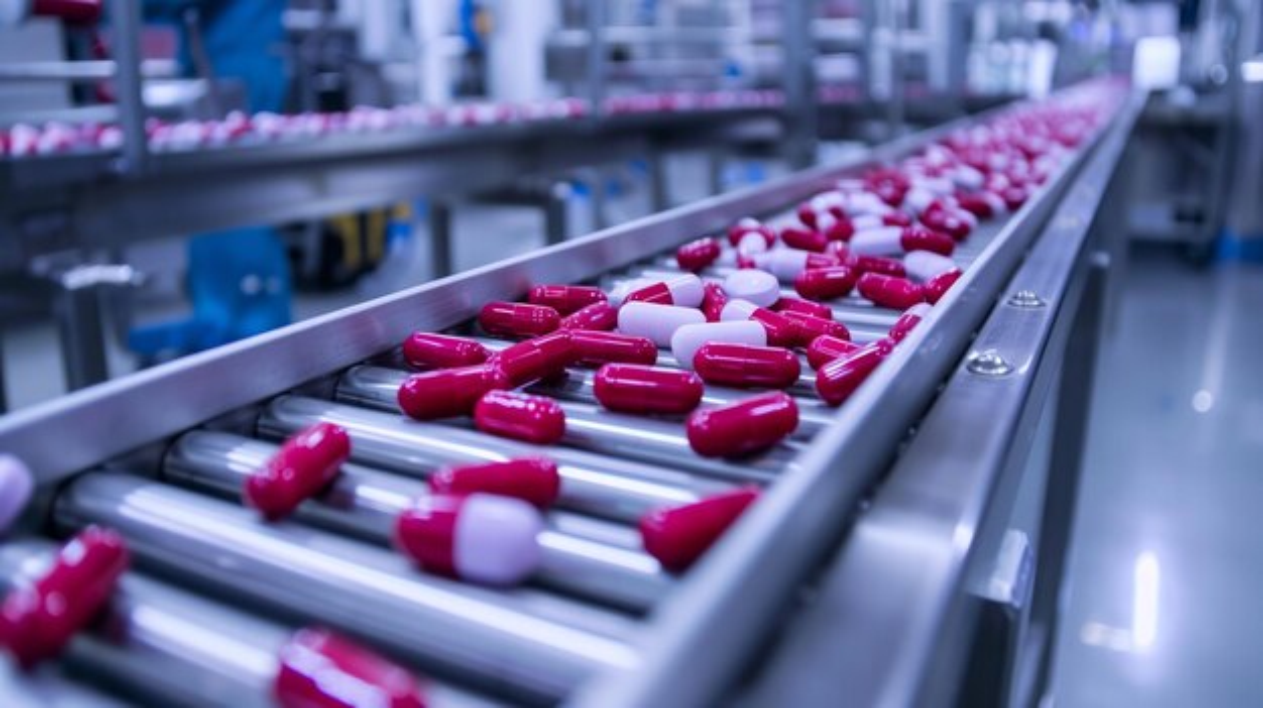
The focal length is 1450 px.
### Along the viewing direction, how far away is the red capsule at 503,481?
roughly 8.9 inches

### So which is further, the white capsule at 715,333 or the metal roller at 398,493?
the white capsule

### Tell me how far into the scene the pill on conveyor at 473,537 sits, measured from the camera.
roughly 8.0 inches

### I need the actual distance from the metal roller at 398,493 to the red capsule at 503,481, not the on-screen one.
roughly 0.7 inches

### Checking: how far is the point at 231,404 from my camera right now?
roughly 10.3 inches

